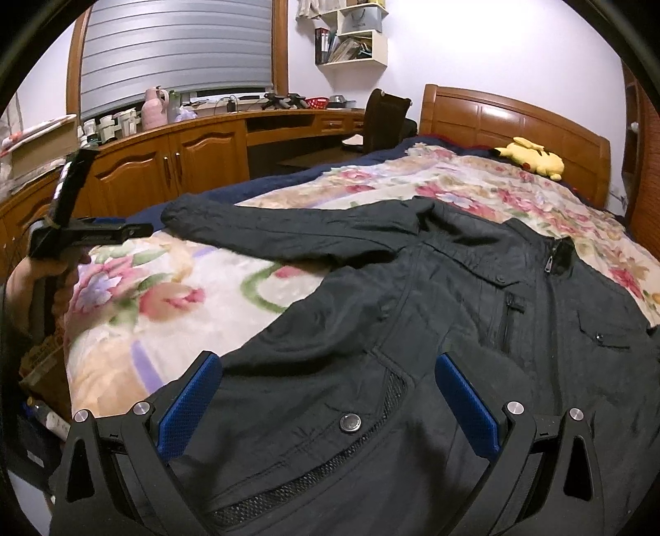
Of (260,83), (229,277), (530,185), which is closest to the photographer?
(229,277)

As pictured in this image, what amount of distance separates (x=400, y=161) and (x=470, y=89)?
1.12 meters

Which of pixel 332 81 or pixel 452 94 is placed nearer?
pixel 452 94

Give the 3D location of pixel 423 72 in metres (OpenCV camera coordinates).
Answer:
(0.640, -1.507, 1.334)

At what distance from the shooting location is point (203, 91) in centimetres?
120.0

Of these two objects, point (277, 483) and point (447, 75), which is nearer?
point (277, 483)

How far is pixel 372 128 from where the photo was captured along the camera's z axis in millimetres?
1308

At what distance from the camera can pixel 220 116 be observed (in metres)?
1.00

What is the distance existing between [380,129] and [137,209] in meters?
1.38

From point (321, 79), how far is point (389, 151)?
1.44 meters

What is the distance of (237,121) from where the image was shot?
110.0 cm

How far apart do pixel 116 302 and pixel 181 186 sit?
41.97 inches

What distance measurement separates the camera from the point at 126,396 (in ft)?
0.43

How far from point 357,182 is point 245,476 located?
599mm

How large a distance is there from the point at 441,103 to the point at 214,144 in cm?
144.8

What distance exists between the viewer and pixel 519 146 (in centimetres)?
104.8

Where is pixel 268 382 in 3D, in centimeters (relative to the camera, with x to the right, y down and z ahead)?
(-4.0, 6.2, 15.2)

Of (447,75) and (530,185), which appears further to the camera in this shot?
(447,75)

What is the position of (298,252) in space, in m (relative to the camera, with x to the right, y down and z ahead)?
(-0.036, -0.032, 0.274)

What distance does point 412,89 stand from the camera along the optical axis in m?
1.46

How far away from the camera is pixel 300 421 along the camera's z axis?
5.30 inches

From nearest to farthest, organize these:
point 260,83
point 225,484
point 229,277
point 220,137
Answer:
1. point 225,484
2. point 229,277
3. point 220,137
4. point 260,83

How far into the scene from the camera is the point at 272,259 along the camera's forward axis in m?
0.28
